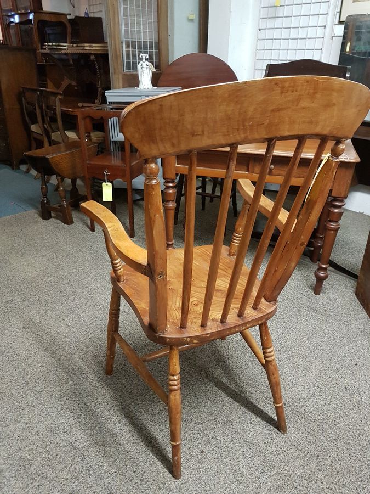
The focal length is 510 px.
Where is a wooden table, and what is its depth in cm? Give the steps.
Position in the image: (275, 176)
Opposite edges: (162, 161), (345, 202)
Size in the image = sqrt((345 - 162)**2 + (202 - 161)**2) = 188 px
Physical size ~ 86.8 cm
Distance from the camera = focal length * physical size / size in the image = 510 * 86.8 / 188 = 235.5 cm
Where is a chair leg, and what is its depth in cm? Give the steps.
Position in the image: (175, 409)
Opposite edges: (172, 346), (177, 478)
Size in the image = sqrt((177 - 172)**2 + (478 - 346)**2) = 132 px
Physical size ~ 41.6 cm
Distance from the camera = focal length * physical size / size in the image = 510 * 41.6 / 132 = 160.7 cm
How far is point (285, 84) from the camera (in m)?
1.286
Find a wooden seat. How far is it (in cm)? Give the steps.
Position in the image: (199, 285)
Opposite edges: (120, 292), (275, 306)
Size in the image = sqrt((275 - 120)**2 + (306 - 292)**2) = 156 px
Physical size ~ 50.8 cm
Distance from the camera = focal length * physical size / size in the image = 510 * 50.8 / 156 = 166.1 cm
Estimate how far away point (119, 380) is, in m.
2.004
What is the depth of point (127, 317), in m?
2.348
